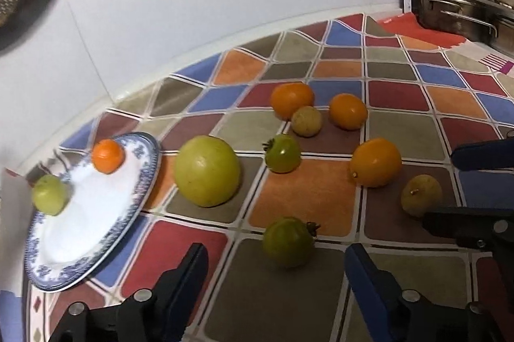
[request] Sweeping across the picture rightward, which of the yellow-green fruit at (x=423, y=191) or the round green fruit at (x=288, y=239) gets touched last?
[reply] the yellow-green fruit
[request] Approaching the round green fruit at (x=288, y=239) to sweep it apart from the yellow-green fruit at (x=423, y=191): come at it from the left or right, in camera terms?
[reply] right
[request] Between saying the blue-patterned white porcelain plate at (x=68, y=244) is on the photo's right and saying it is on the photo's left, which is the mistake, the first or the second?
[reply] the first
